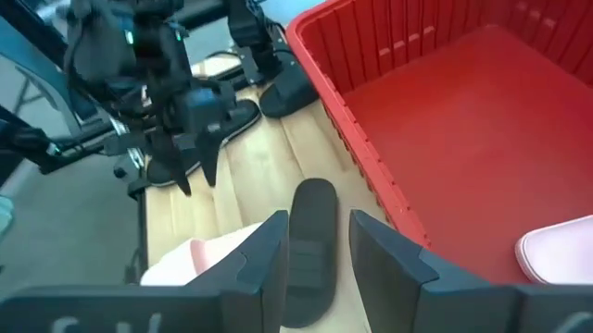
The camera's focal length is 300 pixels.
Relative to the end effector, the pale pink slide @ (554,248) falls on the right.
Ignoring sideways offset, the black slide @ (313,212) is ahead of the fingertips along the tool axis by 342 mm.
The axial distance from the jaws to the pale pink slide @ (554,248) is 226 mm.
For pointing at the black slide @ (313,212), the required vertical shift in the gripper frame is down.
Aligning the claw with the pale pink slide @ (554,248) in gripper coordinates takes 322 mm to the right and 174 mm down.
